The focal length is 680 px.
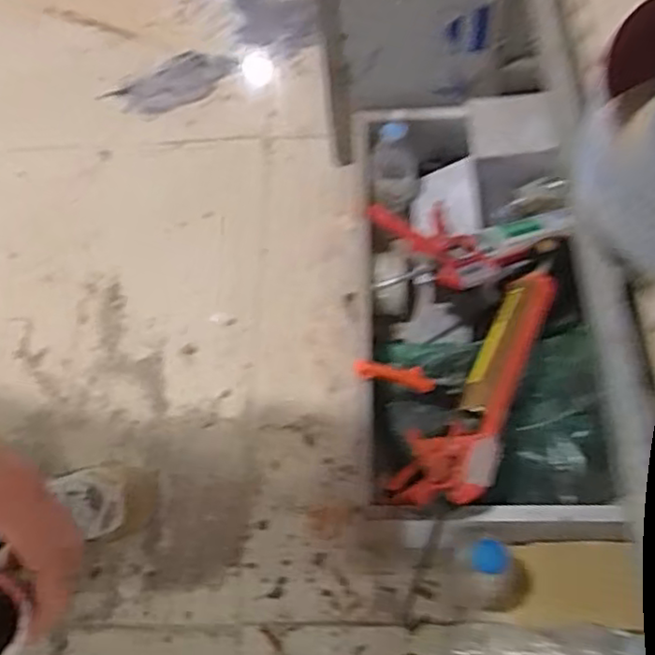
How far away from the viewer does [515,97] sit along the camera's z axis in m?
1.00

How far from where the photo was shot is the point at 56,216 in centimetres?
119.5

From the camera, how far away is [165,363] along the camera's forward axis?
1032 millimetres

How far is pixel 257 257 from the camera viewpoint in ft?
3.62

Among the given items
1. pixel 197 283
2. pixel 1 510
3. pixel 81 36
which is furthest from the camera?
pixel 81 36

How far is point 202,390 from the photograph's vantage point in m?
1.01

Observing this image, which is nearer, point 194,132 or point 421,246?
point 421,246

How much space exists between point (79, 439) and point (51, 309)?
0.776ft

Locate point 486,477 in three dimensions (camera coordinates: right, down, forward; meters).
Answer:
(0.162, 0.154, 0.697)

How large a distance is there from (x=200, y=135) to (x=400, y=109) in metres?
0.41

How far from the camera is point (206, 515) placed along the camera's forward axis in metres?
0.92

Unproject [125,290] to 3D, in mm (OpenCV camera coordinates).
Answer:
(-327, -60, 1104)

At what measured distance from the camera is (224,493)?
929mm

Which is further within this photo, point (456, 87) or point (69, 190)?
point (69, 190)

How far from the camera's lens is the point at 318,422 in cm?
96.7

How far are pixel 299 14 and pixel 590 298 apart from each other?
109.2cm

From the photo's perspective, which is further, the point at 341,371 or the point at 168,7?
the point at 168,7

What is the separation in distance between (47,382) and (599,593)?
0.82 meters

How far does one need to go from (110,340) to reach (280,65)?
0.64m

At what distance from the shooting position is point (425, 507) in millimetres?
738

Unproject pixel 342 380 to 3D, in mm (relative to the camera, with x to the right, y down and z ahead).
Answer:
(21, 77, 988)

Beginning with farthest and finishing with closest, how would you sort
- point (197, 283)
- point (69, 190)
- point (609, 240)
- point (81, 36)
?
point (81, 36), point (69, 190), point (197, 283), point (609, 240)

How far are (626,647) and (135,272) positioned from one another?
861 mm
